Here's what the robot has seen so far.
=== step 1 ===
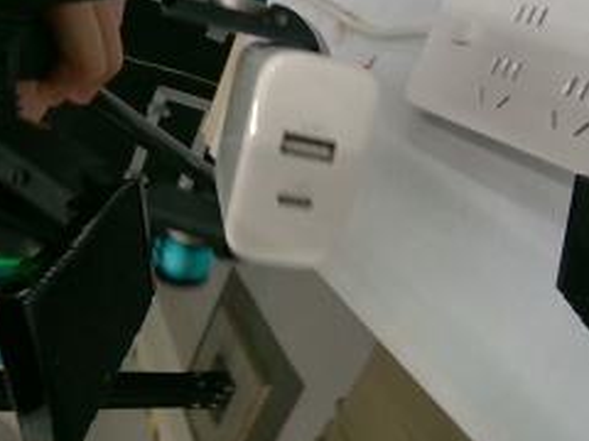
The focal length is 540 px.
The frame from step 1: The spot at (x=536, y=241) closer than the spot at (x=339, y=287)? Yes
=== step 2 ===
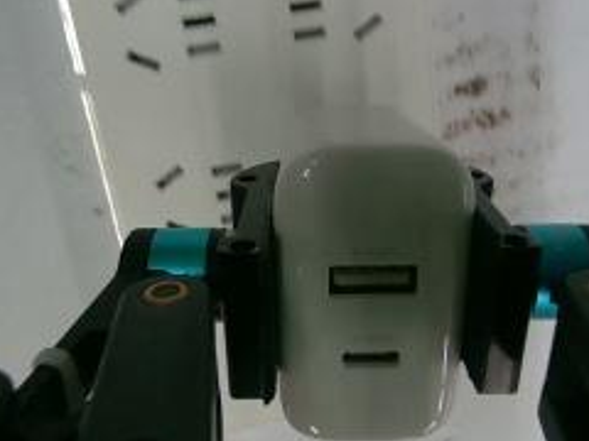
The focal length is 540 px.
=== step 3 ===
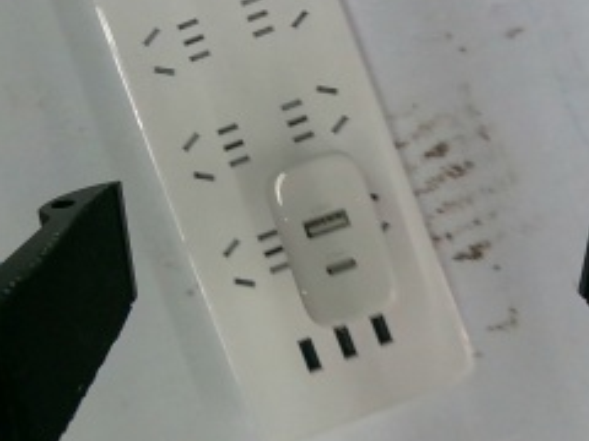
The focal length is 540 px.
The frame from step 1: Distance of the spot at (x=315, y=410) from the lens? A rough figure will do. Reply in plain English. Around 140 cm.
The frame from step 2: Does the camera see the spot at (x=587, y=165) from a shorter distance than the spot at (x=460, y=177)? No
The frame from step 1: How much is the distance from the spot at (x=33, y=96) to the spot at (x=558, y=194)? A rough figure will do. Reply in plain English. About 21 cm apart.
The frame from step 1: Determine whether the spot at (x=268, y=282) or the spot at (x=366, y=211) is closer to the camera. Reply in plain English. Closer: the spot at (x=366, y=211)
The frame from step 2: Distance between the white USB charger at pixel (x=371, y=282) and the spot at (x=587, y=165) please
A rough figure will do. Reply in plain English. About 13 cm.
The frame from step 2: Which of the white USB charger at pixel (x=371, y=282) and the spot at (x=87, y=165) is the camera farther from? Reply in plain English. The spot at (x=87, y=165) is more distant.
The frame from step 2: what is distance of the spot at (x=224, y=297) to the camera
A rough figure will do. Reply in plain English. 8 cm.
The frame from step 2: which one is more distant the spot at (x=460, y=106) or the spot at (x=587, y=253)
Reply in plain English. It would be the spot at (x=460, y=106).
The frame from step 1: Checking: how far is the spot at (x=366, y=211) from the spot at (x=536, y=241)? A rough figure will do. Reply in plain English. Close to 12 cm.
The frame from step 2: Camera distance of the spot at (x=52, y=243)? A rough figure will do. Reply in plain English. About 16 cm.
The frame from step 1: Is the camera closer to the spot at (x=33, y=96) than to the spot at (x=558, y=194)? Yes
